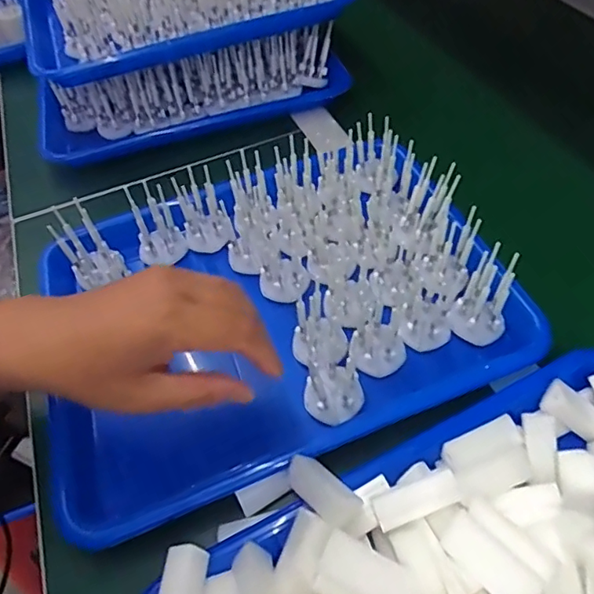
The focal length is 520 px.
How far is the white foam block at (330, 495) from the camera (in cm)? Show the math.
Edge pixels: (290, 463), (356, 521)
True size ≈ 4.9 cm
Size in the image = sqrt((356 - 290)^2 + (521 - 463)^2) = 88 px
Depth = focal length * true size / size in the image = 520 * 4.9 / 88 = 29.0 cm
